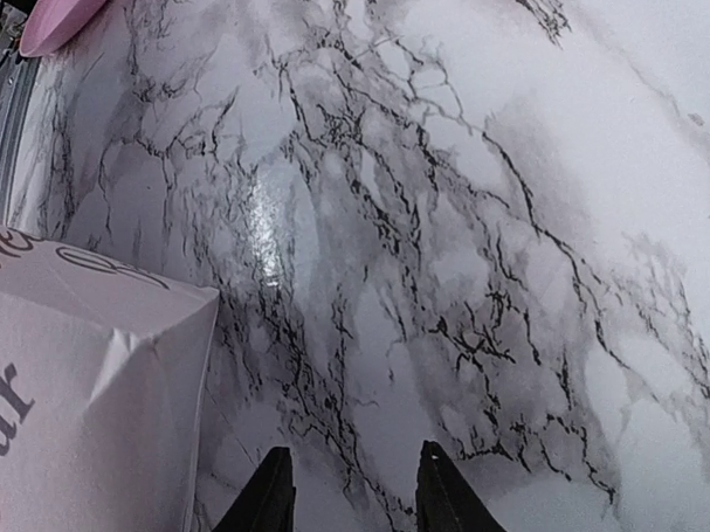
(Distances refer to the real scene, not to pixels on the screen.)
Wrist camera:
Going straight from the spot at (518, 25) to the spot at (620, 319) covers 10.7 cm.
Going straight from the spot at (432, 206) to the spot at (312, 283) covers 4.7 cm.
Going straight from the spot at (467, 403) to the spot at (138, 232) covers 16.0 cm.
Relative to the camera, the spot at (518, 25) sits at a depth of 12.1 cm.
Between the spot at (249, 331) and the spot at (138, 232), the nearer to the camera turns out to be the spot at (249, 331).
